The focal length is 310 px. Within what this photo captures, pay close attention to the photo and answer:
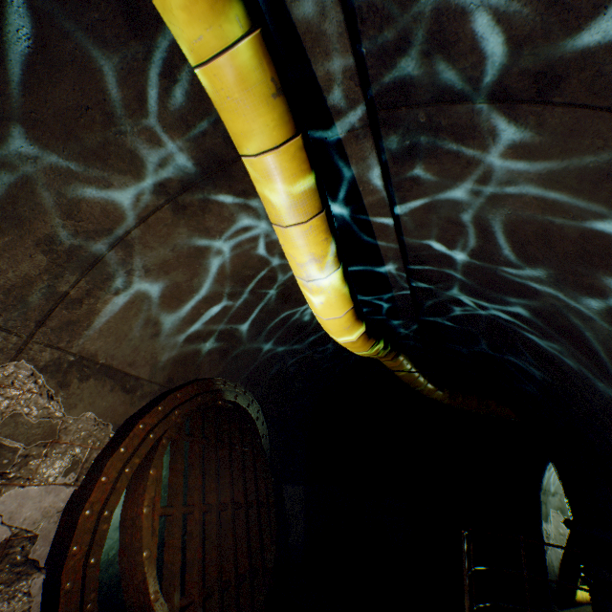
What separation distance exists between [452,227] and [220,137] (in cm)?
201

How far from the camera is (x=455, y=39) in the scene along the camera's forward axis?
1503 mm

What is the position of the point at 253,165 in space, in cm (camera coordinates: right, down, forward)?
(-31, -83, 181)

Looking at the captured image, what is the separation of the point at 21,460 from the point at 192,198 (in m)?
2.50

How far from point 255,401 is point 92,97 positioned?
13.6 ft

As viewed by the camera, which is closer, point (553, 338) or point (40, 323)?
point (40, 323)

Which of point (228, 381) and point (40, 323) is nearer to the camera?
point (40, 323)

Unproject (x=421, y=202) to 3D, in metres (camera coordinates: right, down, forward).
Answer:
(0.95, -0.86, 2.53)

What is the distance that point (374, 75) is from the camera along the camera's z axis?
1812mm

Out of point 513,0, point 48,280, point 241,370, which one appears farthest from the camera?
point 241,370

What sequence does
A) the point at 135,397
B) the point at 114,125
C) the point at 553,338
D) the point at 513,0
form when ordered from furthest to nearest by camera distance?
the point at 135,397 → the point at 553,338 → the point at 114,125 → the point at 513,0

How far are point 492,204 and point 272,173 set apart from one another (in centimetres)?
157

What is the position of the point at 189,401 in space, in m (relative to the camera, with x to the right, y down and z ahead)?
(-1.37, 1.12, 3.60)

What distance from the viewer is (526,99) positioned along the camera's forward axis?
1.53 m

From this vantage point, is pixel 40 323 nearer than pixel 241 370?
Yes

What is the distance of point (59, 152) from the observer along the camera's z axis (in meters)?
2.07

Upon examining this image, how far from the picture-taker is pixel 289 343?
15.8 ft

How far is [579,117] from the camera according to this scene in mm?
1433

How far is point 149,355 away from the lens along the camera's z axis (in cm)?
327

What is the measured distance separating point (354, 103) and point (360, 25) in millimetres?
356

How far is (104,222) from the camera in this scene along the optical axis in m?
2.46

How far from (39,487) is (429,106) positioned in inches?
159

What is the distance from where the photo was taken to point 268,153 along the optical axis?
1724 millimetres
